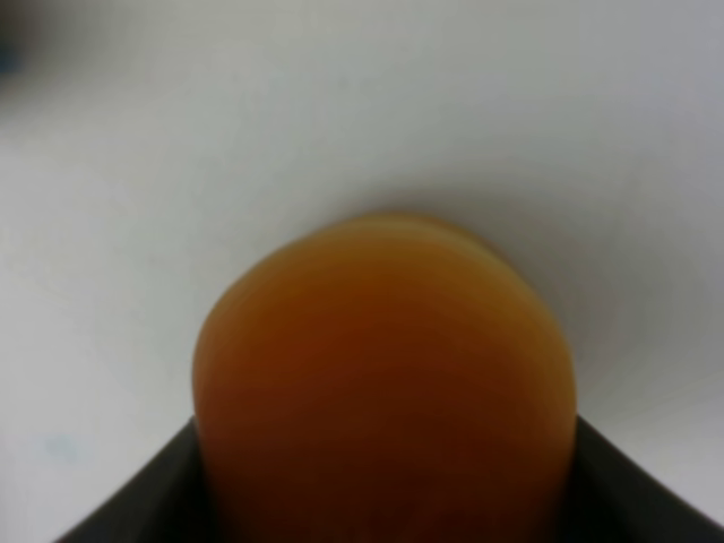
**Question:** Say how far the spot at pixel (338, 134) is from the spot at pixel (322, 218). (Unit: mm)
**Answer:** About 17 mm apart.

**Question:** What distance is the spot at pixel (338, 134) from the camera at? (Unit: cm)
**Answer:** The spot at pixel (338, 134) sits about 13.4 cm away.

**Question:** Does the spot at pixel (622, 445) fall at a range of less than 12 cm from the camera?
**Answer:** No

